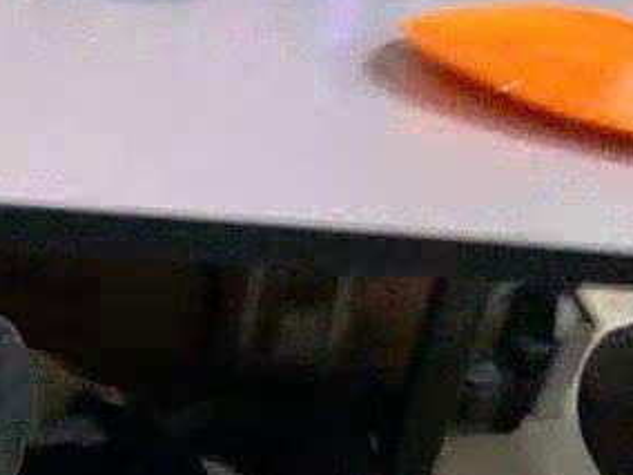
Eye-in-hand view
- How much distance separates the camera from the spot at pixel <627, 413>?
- ~9.7 cm
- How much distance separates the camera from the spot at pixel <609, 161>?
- ~41.1 cm
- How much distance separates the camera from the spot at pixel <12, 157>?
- ~31.5 cm
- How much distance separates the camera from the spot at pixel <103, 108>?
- ~37.8 cm
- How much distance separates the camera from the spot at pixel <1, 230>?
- ~28.1 cm
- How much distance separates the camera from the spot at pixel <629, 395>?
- ~9.6 cm
